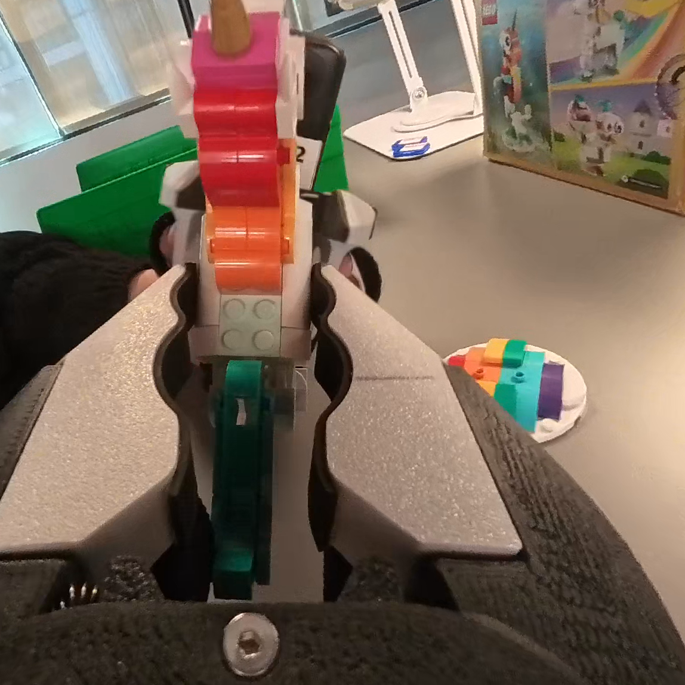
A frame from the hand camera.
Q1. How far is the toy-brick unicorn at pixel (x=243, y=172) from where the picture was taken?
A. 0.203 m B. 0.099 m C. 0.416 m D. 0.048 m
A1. B

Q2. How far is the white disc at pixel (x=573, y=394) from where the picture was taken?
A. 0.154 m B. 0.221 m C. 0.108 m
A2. B

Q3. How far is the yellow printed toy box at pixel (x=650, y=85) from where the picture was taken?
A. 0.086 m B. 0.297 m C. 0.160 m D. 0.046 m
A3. B

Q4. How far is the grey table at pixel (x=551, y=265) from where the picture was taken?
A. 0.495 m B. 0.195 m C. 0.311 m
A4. C

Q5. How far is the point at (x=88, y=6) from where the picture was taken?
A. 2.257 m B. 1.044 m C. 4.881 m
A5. A

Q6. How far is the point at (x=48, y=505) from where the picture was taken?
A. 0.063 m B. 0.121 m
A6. A

